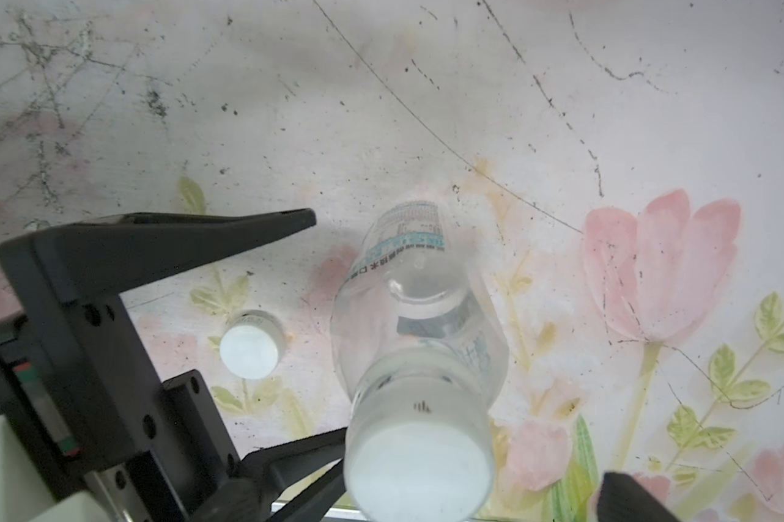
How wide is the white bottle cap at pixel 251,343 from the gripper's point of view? 3.7 cm
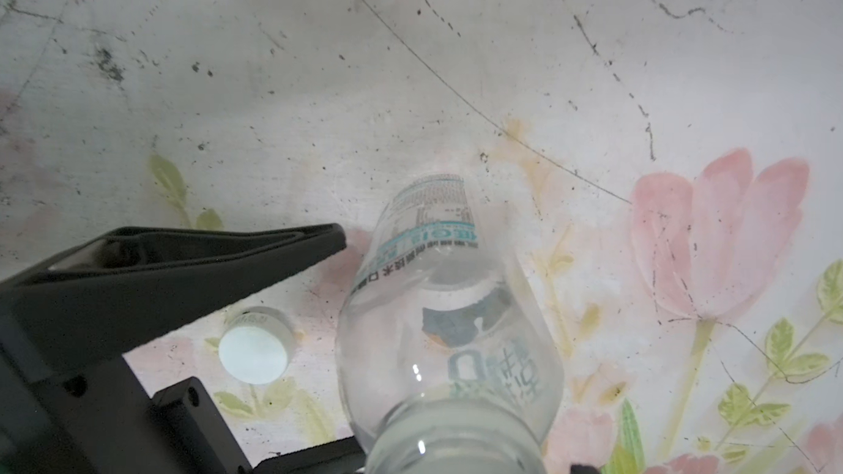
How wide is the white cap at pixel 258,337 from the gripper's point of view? 3.8 cm
